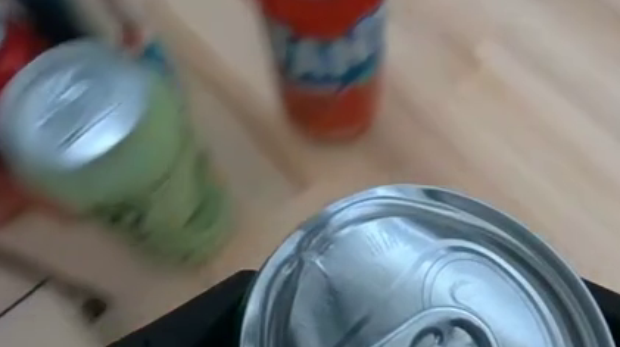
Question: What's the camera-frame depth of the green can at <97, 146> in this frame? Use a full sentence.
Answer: The range from the camera to the green can at <97, 146> is 17.0 centimeters.

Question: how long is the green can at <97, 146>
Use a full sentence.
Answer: The estimate for the length of the green can at <97, 146> is 10.8 centimeters.

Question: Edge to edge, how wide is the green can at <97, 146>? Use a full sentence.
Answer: The width of the green can at <97, 146> is 6.2 centimeters.

